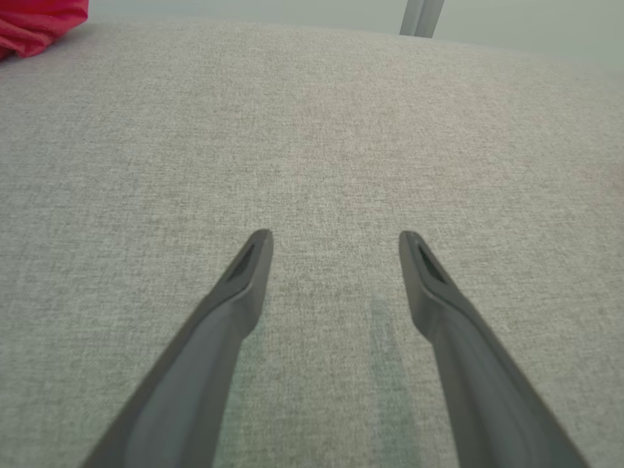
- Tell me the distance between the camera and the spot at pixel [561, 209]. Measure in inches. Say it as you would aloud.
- Six inches
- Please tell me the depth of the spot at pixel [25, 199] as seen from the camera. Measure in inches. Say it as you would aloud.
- Six inches
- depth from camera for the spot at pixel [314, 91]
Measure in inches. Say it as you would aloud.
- Eight inches
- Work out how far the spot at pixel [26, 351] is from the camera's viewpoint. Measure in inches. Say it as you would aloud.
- Four inches
